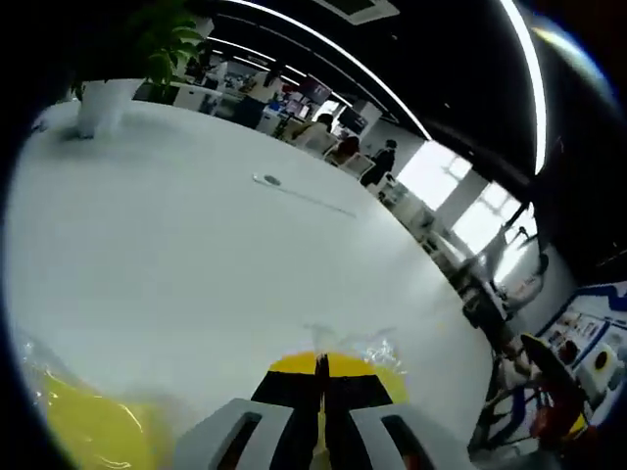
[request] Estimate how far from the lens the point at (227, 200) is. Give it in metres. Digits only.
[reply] 0.271
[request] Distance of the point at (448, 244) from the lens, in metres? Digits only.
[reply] 2.048
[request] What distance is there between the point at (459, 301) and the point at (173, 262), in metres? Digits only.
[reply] 0.819
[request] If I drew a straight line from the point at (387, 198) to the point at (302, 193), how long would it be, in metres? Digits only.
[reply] 4.347
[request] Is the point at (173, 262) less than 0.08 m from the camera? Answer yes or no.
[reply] No
